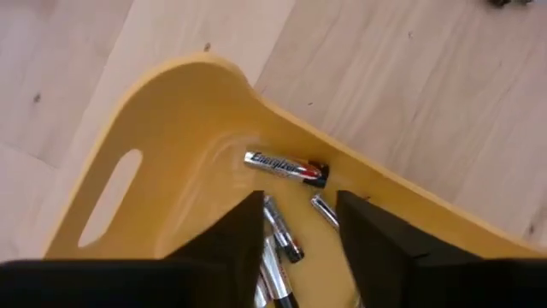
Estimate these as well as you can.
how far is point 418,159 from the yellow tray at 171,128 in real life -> Estimated: 14.4 centimeters.
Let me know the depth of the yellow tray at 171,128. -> It's about 12.8 centimeters away.
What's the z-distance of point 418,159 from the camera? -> It's about 17.1 centimeters away.
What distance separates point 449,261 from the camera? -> 5.7 centimeters from the camera.
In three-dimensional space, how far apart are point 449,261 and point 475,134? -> About 14.6 centimeters.
